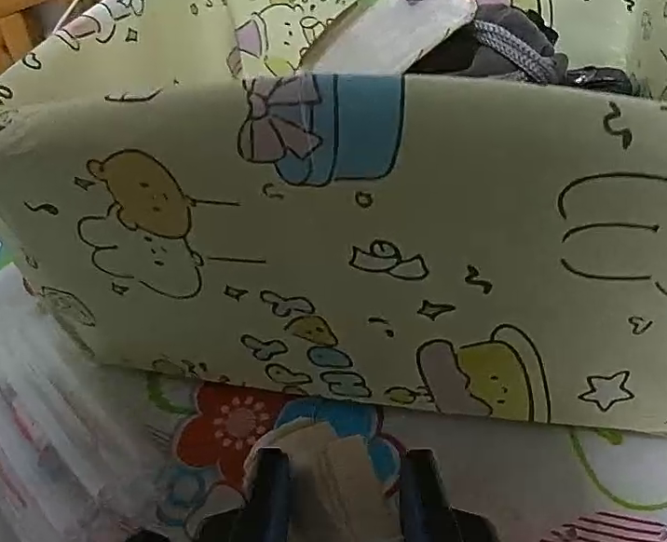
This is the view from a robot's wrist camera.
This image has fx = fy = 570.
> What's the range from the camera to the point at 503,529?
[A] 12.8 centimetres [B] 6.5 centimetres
A
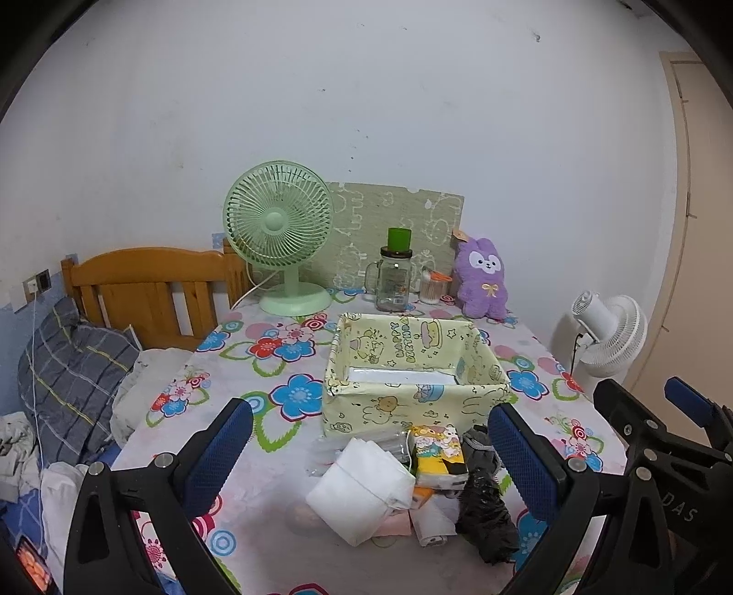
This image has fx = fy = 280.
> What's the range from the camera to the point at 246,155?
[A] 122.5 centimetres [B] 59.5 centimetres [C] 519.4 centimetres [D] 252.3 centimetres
B
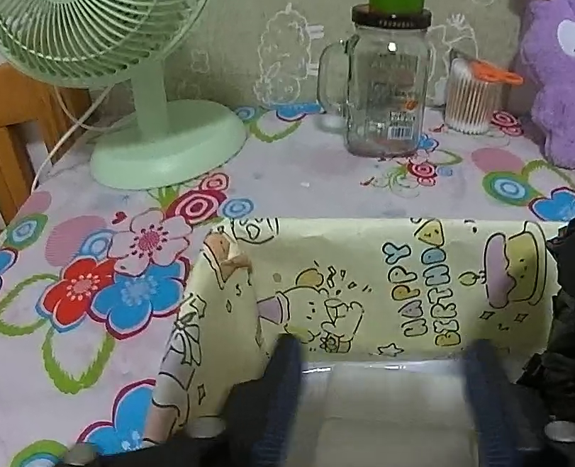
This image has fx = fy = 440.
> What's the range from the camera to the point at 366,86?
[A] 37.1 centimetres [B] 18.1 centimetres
A
